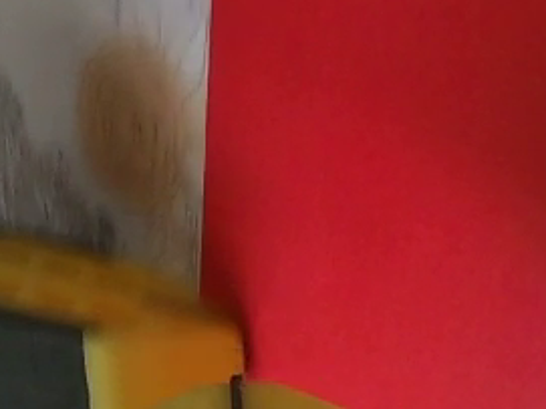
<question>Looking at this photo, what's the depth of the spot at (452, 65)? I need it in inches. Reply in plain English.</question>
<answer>The estimated depth of the spot at (452, 65) from the camera is 5 inches.</answer>
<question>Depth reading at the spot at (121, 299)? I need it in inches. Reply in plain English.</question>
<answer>The spot at (121, 299) lies at roughly 6 inches from the camera.</answer>
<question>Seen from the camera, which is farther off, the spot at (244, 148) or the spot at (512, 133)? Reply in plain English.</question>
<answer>Comparing how far the spot at (244, 148) and the spot at (512, 133) are from the camera, the farther is the spot at (244, 148).</answer>
